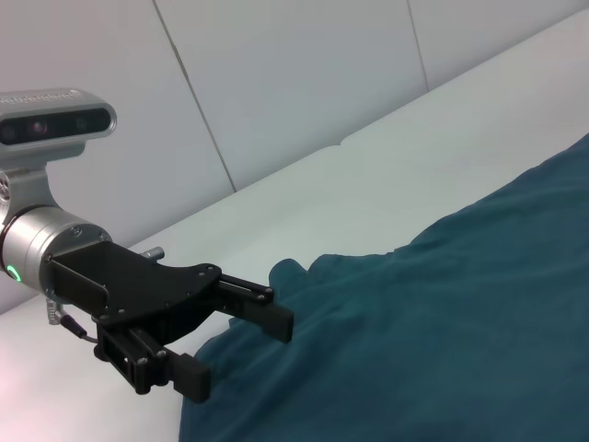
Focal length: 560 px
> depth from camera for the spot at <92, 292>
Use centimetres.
Approximately 33.9 cm.
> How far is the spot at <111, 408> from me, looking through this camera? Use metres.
I'd estimate 0.499 m.
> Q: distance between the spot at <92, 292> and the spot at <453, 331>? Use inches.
Straight line: 9.9 in.
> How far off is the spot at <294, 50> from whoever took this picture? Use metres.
I'd estimate 0.863 m.
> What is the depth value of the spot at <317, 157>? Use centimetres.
87.6 cm.
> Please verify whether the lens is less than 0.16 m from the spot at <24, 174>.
No.
